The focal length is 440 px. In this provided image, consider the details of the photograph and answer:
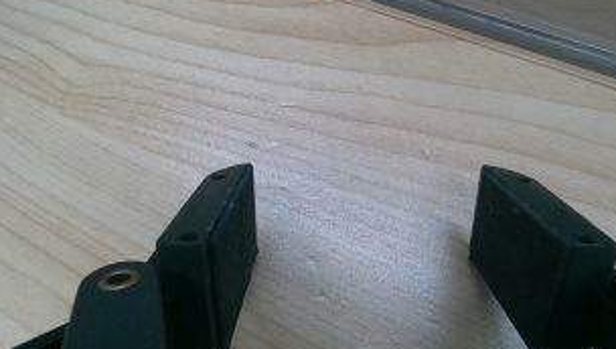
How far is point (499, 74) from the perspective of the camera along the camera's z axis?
0.139m

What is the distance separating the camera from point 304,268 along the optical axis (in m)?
0.109

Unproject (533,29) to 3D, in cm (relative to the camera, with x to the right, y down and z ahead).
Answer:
(7.8, -5.0, 14.8)

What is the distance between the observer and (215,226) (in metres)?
0.071

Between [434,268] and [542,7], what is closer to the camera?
[434,268]

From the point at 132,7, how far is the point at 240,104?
6.0cm

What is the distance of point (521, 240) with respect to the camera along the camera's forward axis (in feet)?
0.249

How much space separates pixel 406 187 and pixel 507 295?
45 millimetres

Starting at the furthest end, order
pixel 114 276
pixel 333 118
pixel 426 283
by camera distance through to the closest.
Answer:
1. pixel 333 118
2. pixel 426 283
3. pixel 114 276

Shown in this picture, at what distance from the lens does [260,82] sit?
0.139 meters

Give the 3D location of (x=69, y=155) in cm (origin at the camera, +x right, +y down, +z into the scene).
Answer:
(-6.7, -0.5, 12.7)

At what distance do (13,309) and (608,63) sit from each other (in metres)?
0.185

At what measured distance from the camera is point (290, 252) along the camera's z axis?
0.111 m

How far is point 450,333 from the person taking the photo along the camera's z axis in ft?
0.325

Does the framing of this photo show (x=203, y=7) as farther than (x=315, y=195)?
Yes

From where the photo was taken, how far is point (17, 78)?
0.143 meters

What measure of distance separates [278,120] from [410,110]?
0.130 ft

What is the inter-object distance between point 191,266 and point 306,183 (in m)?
0.058

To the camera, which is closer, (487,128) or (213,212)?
(213,212)

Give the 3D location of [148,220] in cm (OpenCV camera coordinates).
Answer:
(-4.1, 1.2, 11.7)

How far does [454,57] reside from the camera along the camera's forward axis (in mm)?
142

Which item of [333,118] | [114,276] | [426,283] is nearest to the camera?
[114,276]

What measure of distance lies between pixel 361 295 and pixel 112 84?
99 millimetres
